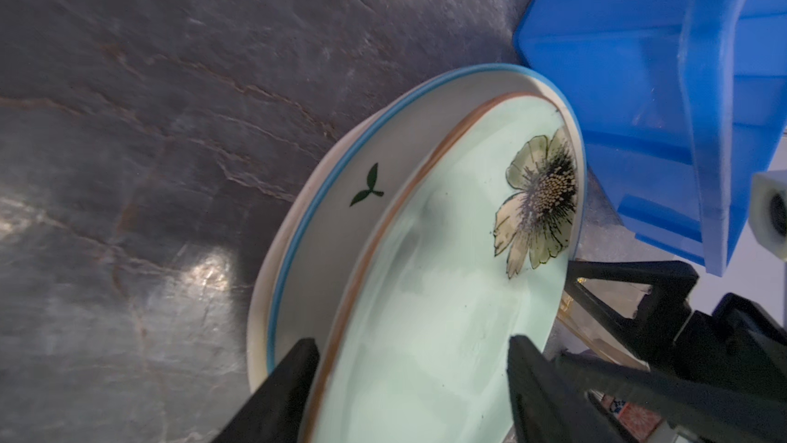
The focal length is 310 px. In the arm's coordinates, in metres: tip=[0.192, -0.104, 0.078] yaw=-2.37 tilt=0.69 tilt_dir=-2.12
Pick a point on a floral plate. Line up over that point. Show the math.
Floral plate: pixel (455, 282)
Where the gripper would land: (312, 258)
Gap right in the image ≈ 0.055 m
Gap up in the image ≈ -0.015 m
Image right, in the arm's axes = (cos(yaw), sin(yaw)) = (cos(-2.37), sin(-2.37)) = (-0.717, -0.697)
Image up, in the arm's axes = (-sin(yaw), cos(yaw)) = (0.697, -0.717)
Move = gap right × image right + gap up × image up = 0.055 × (-0.717, -0.697) + (-0.015) × (0.697, -0.717) = (-0.050, -0.028) m
New position = tip + move = (0.192, -0.104) + (-0.050, -0.028) = (0.142, -0.132) m
Distance to move = √((-0.050)² + (-0.028)²) = 0.057 m
Lined up to begin with (within 0.02 m)? 0.057 ≥ 0.02, so no
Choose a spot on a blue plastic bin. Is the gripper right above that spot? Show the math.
Blue plastic bin: pixel (670, 24)
Where the gripper would land: (312, 258)
Gap right in the image ≈ 0.117 m
Gap up in the image ≈ 0.094 m
Image right, in the arm's axes = (cos(yaw), sin(yaw)) = (cos(-2.37), sin(-2.37)) = (-0.717, -0.697)
Image up, in the arm's axes = (-sin(yaw), cos(yaw)) = (0.697, -0.717)
Move = gap right × image right + gap up × image up = 0.117 × (-0.717, -0.697) + 0.094 × (0.697, -0.717) = (-0.018, -0.149) m
New position = tip + move = (0.192, -0.104) + (-0.018, -0.149) = (0.174, -0.253) m
Distance to move = √((-0.018)² + (-0.149)²) = 0.150 m
Lined up (within 0.02 m)? 0.150 ≥ 0.02, so no
